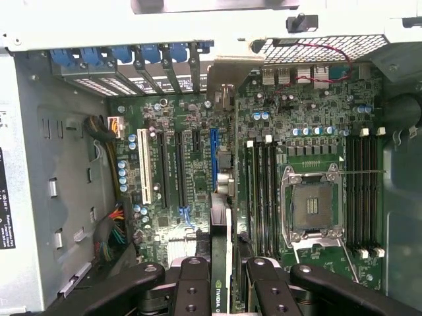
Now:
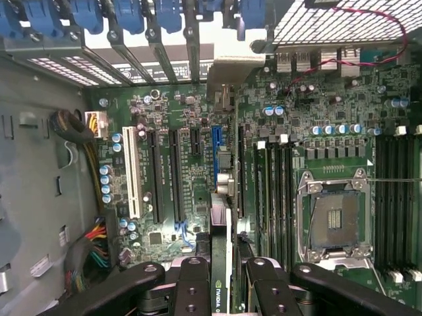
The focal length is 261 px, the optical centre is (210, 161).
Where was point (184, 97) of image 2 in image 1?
[187, 104]
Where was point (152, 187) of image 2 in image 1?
[161, 179]
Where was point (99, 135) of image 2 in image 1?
[118, 136]
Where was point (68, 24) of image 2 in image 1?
[105, 55]
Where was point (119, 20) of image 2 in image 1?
[143, 53]
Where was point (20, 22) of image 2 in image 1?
[73, 55]
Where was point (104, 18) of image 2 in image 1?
[132, 52]
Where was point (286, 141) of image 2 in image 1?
[270, 140]
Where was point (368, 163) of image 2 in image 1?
[340, 159]
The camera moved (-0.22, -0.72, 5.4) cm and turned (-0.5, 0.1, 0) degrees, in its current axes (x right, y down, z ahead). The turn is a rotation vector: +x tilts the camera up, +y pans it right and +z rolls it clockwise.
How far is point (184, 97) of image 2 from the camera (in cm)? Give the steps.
In image 1: (187, 104)
Lens distortion: small
With the camera's turn undone = (187, 104) rotated by (0.5, -0.1, 0) degrees = (186, 102)
Shift in y = 102 - 97 = 5 px, too small to triangulate
Depth by eye ≈ 24.7 cm
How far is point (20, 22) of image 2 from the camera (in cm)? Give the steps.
In image 1: (73, 55)
Lens distortion: small
With the camera's turn undone = (73, 55) rotated by (0.5, -0.1, 0) degrees = (72, 52)
Shift in x = 72 - 20 = 52 px
Pixels from centre = 72 - 210 = -138 px
Depth = (focal length * move right - pixels from centre * move ahead) / shift = (261 * (-0.22) - (-138) * 5.4) / 52 = (-57.42 - (-745.2)) / 52 = 687.78 / 52 = 13.2 cm
